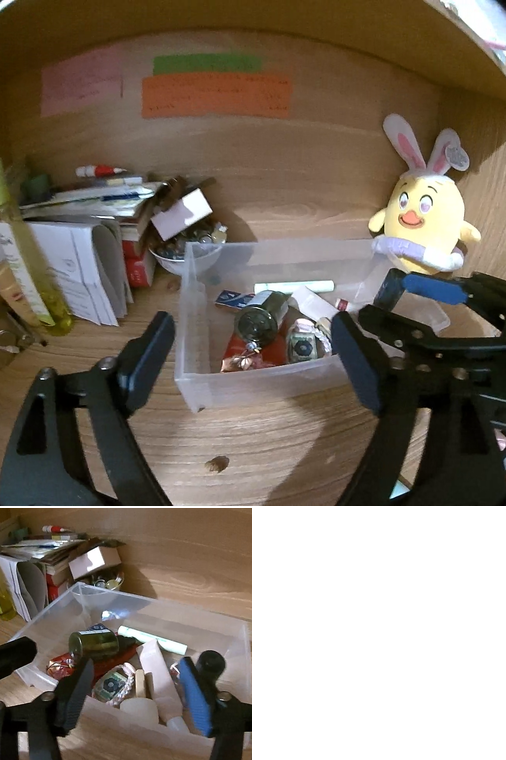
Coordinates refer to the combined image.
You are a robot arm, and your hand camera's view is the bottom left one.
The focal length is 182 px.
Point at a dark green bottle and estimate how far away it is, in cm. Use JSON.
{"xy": [94, 645], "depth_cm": 20.6}
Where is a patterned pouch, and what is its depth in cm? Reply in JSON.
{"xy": [111, 685], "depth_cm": 20.3}
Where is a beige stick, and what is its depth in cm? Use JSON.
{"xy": [139, 686], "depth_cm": 19.2}
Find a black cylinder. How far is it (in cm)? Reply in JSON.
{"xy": [211, 663], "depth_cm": 13.7}
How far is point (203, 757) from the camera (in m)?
0.14
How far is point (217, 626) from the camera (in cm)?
22.3
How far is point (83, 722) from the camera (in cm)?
18.1
